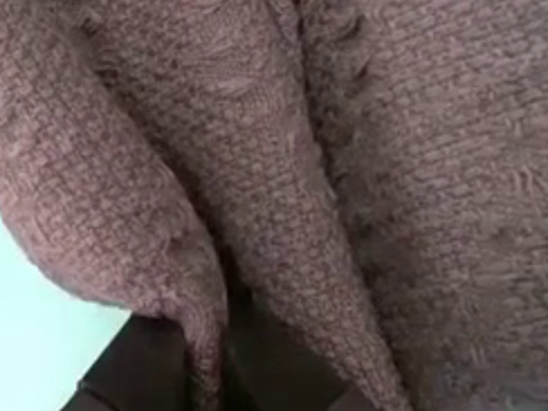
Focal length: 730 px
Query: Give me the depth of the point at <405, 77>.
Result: 109 millimeters.
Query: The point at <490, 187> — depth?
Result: 105 millimeters.
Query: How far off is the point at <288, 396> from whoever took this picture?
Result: 75 millimeters.
